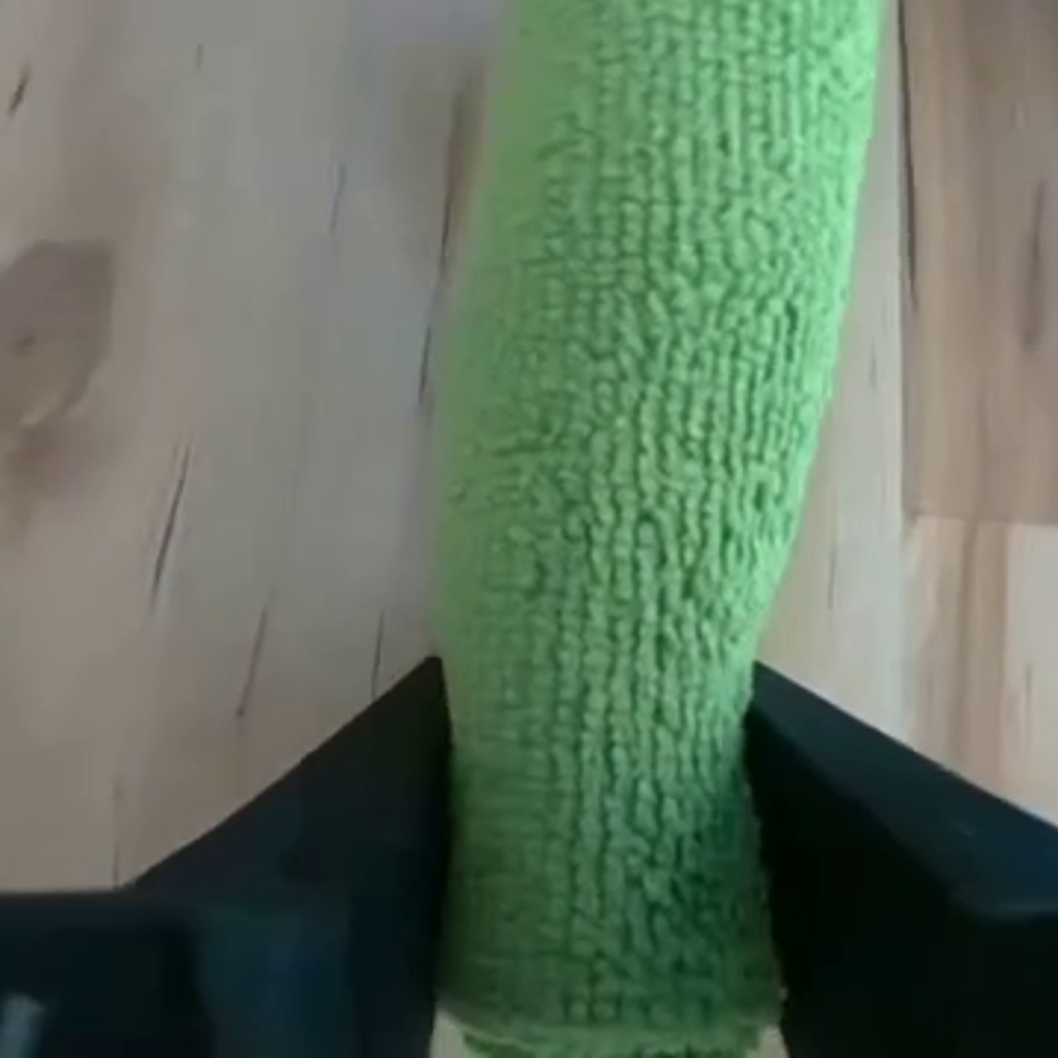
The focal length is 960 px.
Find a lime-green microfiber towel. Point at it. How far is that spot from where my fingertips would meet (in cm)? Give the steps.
Where the fingertips would meet: pixel (597, 695), depth ≈ 10.9 cm
Lime-green microfiber towel: pixel (638, 375), depth ≈ 8.8 cm
Ahead = object depth - fingertip depth = 8.8 - 10.9 = -2.1 cm
Right of the fingertips ≈ 0.2 cm
Down from the fingertips ≈ -3.3 cm
Total distance = sqrt(ahead^2 + right^2 + down^2) = sqrt((-2.1)^2 + 0.2^2 + (-3.3)^2) = 3.9 cm
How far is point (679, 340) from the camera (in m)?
0.088
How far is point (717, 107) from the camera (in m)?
0.091
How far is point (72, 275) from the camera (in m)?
0.115
